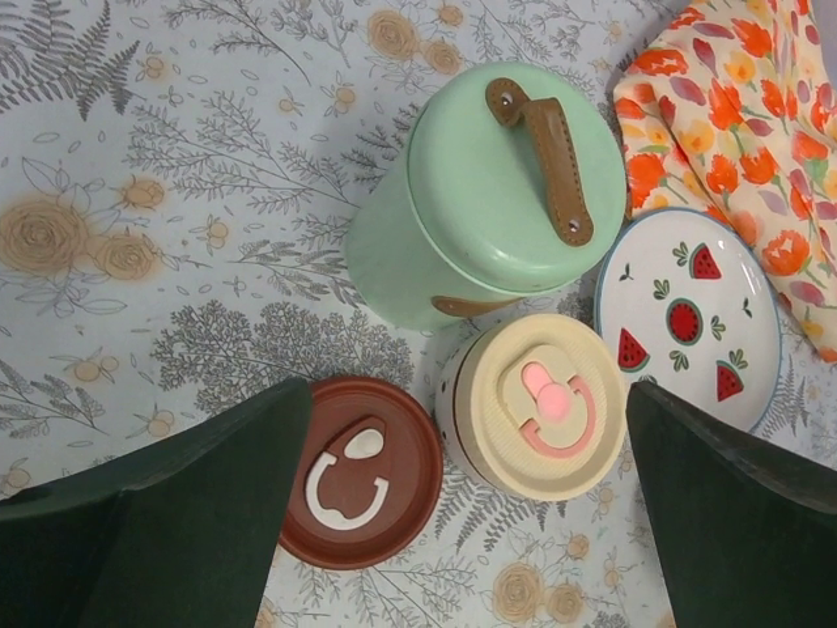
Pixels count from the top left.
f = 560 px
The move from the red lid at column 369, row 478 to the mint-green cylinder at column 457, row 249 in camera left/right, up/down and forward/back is 5.6cm right, 12.5cm up and 9.8cm back.
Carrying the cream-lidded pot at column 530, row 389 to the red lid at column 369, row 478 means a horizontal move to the left in the frame.
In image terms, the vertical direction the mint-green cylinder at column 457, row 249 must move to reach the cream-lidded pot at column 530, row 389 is down.
